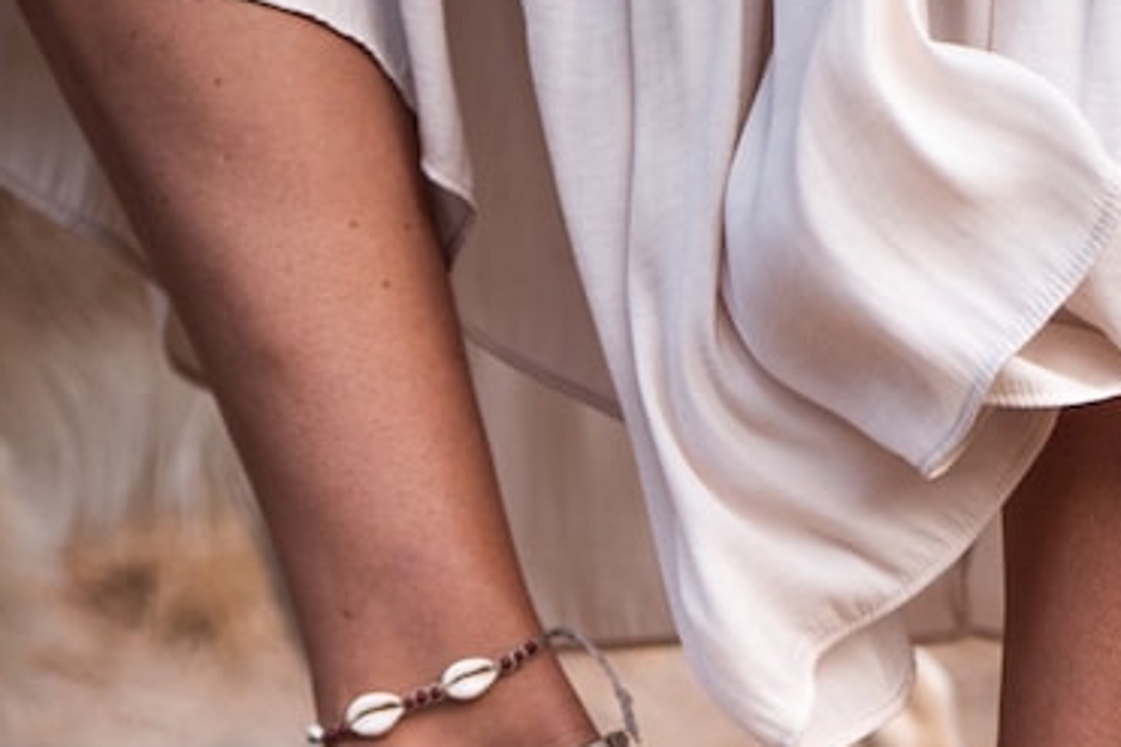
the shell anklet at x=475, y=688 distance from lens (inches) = 44.2
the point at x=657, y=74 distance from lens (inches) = 43.3
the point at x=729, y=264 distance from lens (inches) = 42.2
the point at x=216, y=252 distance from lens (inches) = 43.9
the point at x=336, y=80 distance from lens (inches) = 44.0
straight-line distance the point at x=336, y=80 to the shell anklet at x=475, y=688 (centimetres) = 17.6
